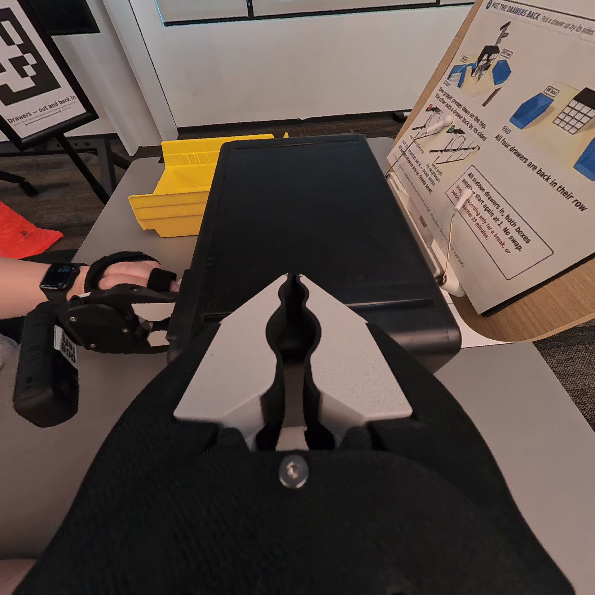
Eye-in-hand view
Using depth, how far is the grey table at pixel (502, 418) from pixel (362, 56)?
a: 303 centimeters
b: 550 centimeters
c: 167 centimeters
a
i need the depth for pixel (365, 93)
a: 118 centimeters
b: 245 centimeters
b
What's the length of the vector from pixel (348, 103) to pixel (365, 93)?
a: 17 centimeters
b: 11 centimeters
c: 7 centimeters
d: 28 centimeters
a
